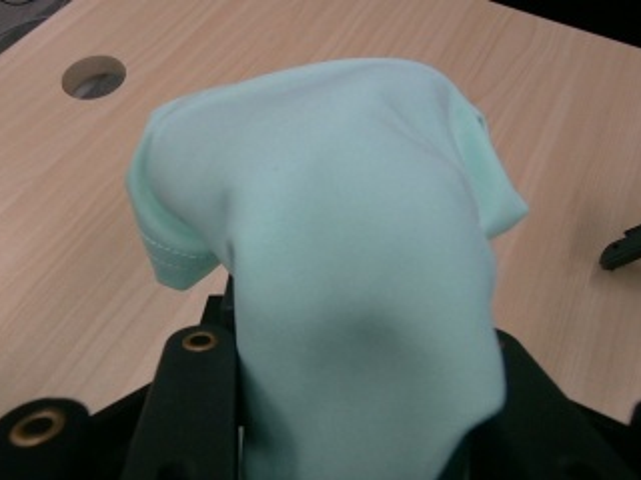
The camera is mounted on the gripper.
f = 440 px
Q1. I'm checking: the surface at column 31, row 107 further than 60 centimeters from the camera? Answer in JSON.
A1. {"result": false}

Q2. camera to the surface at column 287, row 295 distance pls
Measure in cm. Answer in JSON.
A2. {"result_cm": 6.9}

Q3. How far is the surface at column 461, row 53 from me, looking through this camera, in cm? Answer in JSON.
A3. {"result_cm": 35.0}

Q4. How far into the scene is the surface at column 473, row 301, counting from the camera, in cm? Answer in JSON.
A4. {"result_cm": 6.6}

